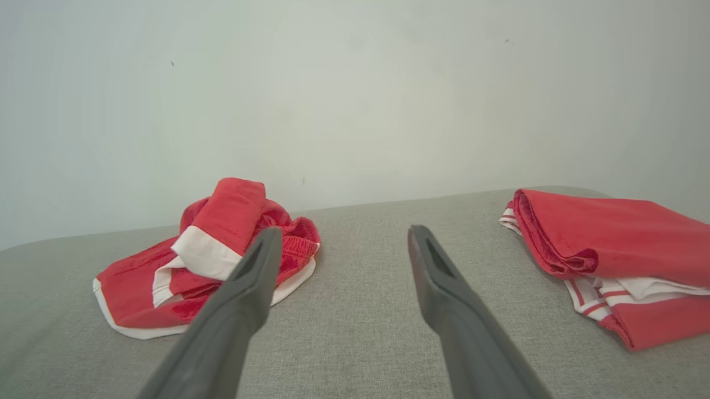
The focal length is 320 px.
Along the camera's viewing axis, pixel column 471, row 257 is 12.4 in out.
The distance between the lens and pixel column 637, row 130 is 22.5 in.
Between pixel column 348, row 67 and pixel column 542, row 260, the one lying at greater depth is pixel column 348, row 67.
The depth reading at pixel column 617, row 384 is 7.2 in.
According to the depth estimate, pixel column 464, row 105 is 22.7 in from the camera.
